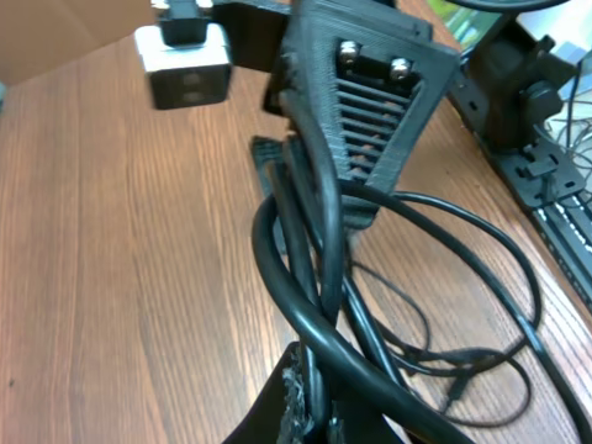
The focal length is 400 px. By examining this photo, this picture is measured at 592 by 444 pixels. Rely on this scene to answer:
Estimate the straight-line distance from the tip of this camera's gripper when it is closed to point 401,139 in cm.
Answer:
9.3

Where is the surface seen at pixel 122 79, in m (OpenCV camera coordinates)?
(-0.319, -0.264, 0.762)

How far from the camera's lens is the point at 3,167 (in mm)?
746

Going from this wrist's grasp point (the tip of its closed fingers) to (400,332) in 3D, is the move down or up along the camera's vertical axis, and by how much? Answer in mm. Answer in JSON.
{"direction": "down", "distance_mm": 86}

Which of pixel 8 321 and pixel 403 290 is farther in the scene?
pixel 8 321

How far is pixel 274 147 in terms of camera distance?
0.260 m

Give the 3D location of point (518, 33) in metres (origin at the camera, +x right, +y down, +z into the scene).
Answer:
(0.206, -0.174, 0.356)

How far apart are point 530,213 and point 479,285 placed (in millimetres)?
100

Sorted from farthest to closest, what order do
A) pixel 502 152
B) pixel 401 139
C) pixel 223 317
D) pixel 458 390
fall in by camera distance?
pixel 223 317, pixel 502 152, pixel 458 390, pixel 401 139

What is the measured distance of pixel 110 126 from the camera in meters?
0.713

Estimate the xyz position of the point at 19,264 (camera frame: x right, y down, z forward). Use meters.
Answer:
(-0.417, 0.064, 0.630)

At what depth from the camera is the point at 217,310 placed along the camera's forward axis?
0.502 m

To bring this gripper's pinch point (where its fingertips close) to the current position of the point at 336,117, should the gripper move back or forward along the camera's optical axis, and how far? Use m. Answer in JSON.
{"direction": "forward", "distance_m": 0.049}

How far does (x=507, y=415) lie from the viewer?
36.7 cm

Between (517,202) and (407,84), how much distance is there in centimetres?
36.1

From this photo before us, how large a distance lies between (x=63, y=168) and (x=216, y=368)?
457 mm

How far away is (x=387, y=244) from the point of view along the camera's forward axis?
476 millimetres

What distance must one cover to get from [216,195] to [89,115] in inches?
13.43

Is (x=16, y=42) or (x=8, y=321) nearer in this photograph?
(x=8, y=321)

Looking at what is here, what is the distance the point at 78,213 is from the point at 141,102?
0.721ft

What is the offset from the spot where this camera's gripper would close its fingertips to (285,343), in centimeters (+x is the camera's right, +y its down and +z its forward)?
(-1.7, 10.5, 36.5)

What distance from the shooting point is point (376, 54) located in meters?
0.149

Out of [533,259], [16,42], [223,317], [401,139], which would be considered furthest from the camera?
[16,42]

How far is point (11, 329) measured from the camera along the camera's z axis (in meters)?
0.579

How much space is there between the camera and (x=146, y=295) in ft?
1.775

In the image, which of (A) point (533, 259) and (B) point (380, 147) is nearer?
(B) point (380, 147)

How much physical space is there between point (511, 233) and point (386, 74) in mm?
361
